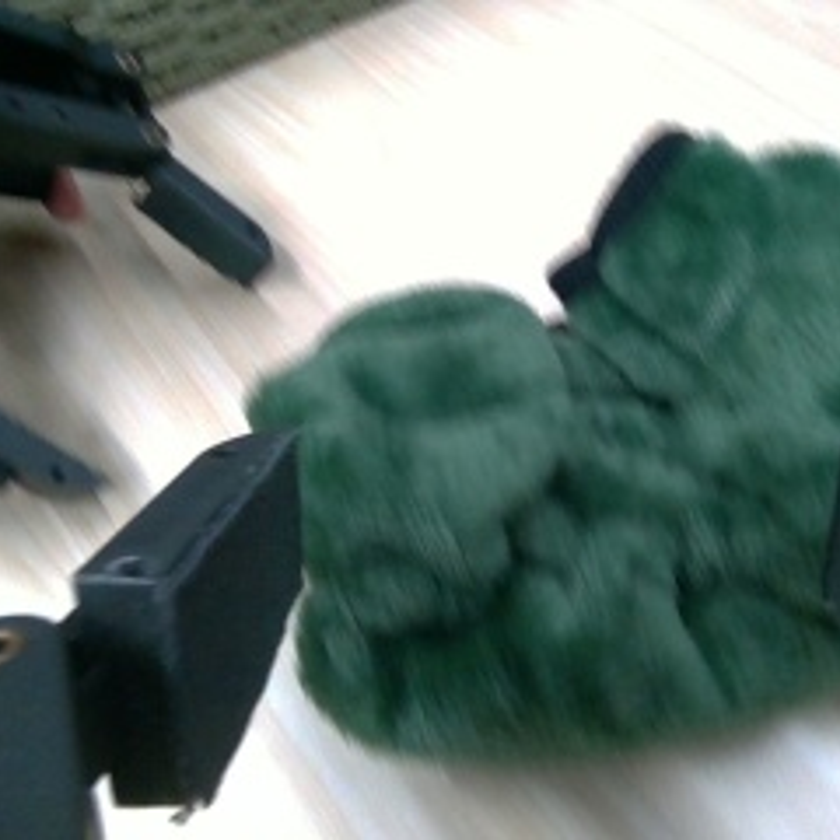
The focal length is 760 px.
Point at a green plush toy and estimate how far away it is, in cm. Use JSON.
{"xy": [568, 477], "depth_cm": 16.3}
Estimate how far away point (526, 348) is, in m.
0.166
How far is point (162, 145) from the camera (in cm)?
21.9
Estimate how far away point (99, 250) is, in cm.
25.7
